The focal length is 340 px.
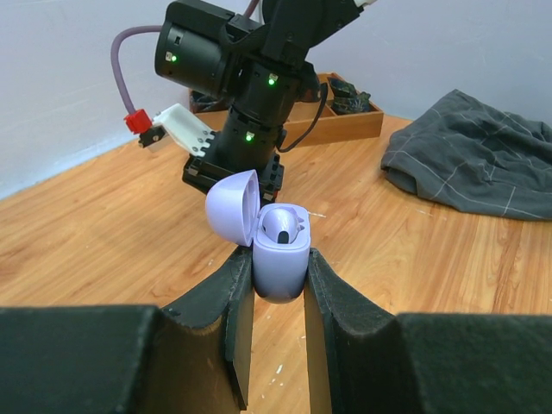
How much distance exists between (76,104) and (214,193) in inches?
23.34

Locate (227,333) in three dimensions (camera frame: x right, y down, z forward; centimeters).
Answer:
(-1.2, 2.8, 7.6)

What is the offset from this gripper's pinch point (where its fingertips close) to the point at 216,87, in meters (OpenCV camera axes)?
(-0.054, -0.123, 0.137)

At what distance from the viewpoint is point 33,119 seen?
530 mm

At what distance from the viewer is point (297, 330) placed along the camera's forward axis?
0.324m

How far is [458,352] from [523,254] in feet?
1.491

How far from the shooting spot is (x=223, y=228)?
0.378 feet

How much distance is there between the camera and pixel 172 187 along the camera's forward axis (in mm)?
522

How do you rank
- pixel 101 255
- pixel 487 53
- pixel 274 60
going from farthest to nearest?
1. pixel 487 53
2. pixel 101 255
3. pixel 274 60

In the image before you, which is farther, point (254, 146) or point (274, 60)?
point (254, 146)

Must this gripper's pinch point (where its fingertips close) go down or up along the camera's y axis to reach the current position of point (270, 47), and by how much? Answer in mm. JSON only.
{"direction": "up", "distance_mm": 145}

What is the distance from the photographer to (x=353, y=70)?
800 millimetres

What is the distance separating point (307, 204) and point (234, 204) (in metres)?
0.372

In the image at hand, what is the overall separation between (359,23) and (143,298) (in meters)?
0.710

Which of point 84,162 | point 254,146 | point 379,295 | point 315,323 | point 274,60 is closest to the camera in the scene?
point 315,323

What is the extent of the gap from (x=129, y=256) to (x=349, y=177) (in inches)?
13.27

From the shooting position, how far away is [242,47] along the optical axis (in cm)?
26.8

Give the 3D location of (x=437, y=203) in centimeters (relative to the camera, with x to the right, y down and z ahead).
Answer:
(22.2, -1.0, 47.6)

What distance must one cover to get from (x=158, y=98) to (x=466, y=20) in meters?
0.623

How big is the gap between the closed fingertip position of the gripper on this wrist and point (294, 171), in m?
0.412

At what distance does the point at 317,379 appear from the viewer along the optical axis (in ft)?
0.256

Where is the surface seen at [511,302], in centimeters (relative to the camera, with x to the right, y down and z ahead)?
(23.8, 9.5, 34.3)

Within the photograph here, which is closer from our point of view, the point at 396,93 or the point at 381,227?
the point at 381,227

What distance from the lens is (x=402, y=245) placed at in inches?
16.23

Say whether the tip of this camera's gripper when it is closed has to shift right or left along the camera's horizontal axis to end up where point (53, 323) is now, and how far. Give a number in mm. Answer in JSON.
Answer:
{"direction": "left", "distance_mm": 22}

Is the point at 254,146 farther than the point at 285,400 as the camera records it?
Yes

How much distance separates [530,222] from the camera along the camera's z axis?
43.9 centimetres
